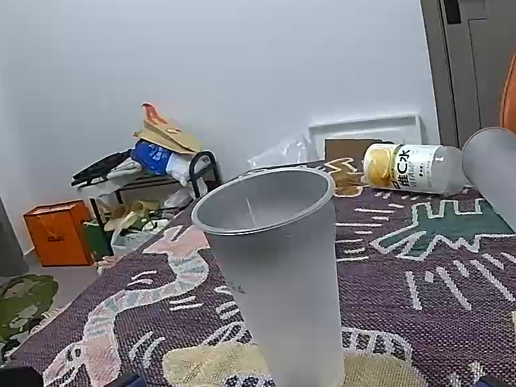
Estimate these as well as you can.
Turn the picture a quarter turn counterclockwise: would the toppled bottle located at x=416, y=168 be below or above the cup?
above

Suppose the toppled bottle located at x=416, y=168 is centered in the frame; which way should the camera turn to center the cup instead, right or left?
left

For an observer way out past the cup and the toppled bottle located at x=416, y=168, facing the camera, which would be the background object, the toppled bottle located at x=416, y=168 or the cup?
the cup

If a loop walks image rows from top to bottom, which of the cup or the toppled bottle located at x=416, y=168 does it hit first?
the toppled bottle

With focus locked on the cup, does the toppled bottle located at x=416, y=168 sit in front of the focus or behind the focus?
behind the focus

